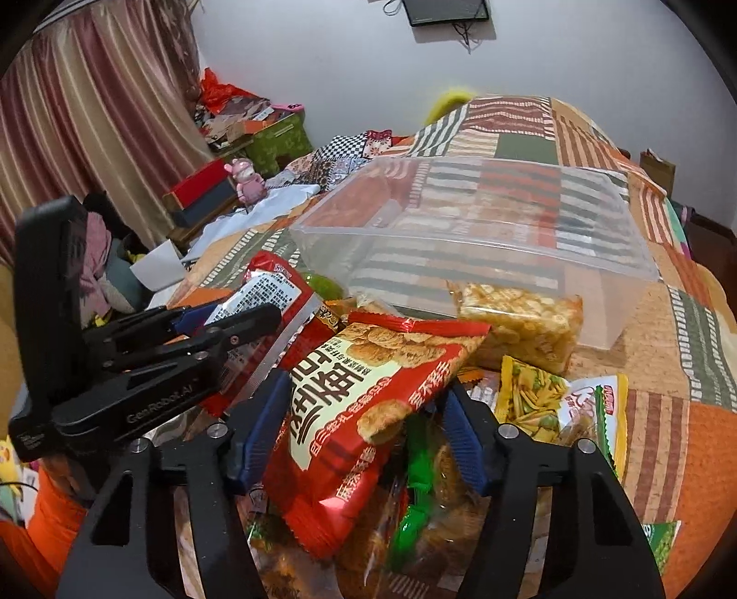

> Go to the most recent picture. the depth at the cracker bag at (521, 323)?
14 centimetres
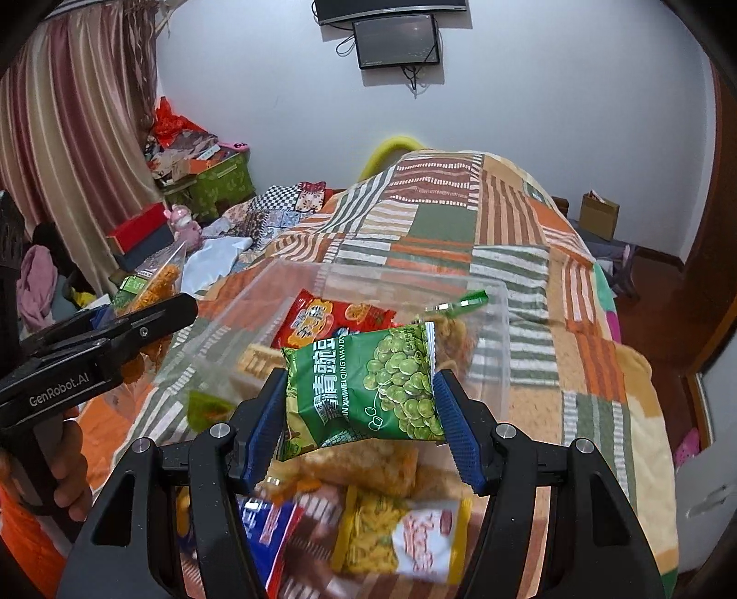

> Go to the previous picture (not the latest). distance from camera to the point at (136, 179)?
112 centimetres
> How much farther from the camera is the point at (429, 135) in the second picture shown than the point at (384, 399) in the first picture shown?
118 centimetres
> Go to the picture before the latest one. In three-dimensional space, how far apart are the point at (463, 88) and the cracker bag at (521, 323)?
154 centimetres
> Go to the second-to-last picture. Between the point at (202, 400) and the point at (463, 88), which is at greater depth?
The point at (463, 88)
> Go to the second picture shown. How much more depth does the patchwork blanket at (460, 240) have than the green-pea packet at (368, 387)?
31 centimetres
